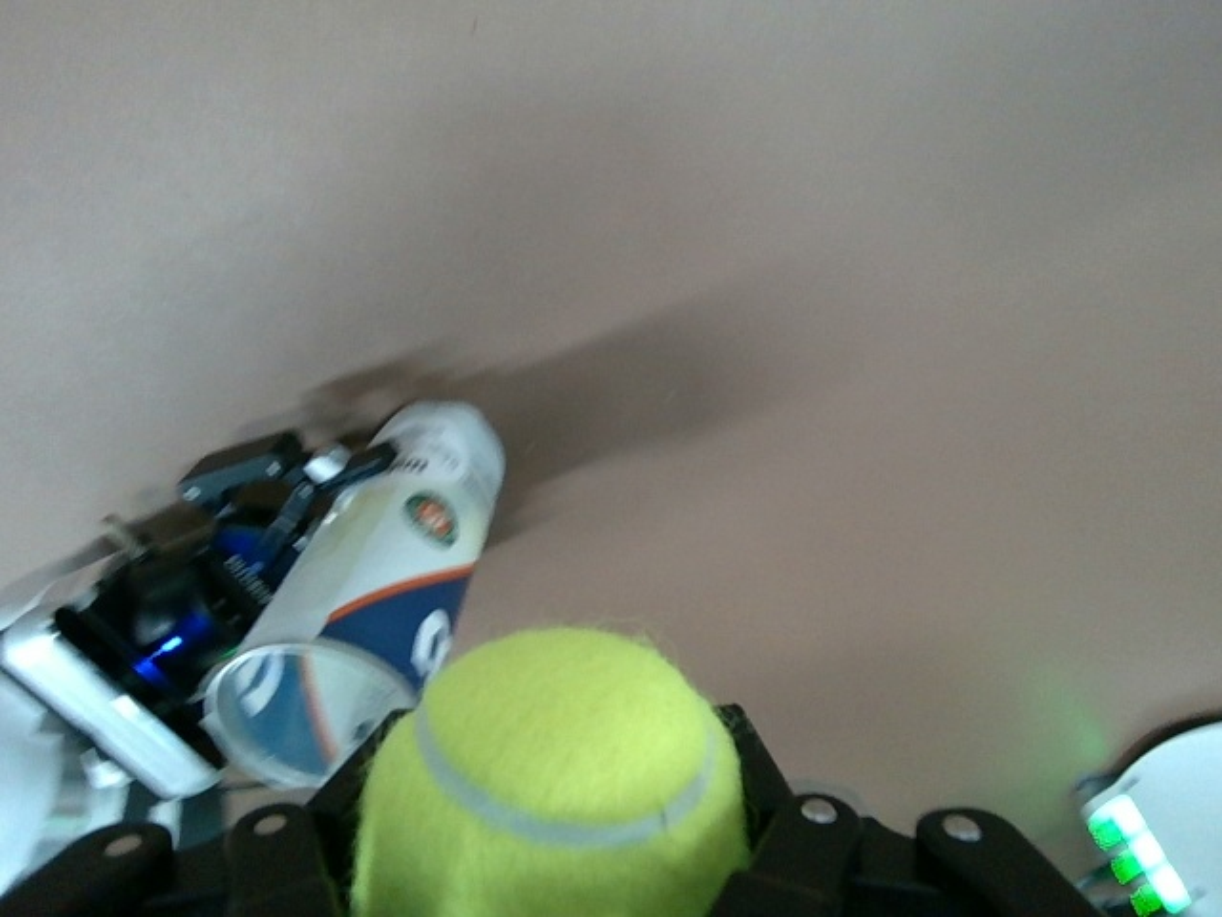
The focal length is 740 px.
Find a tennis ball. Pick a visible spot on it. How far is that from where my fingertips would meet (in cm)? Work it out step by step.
Where the fingertips would meet: pixel (566, 730), depth ≈ 16.4 cm
Tennis ball: pixel (558, 778), depth ≈ 11.0 cm
Forward = object depth - fingertip depth = 11.0 - 16.4 = -5.4 cm
Right of the fingertips ≈ 0.2 cm
Down from the fingertips ≈ -1.2 cm
Distance = √(forward² + right² + down²) = √((-5.4)² + 0.2² + (-1.2)²) = 5.5 cm
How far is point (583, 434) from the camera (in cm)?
42.9
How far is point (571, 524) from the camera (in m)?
0.465
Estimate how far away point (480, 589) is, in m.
0.495
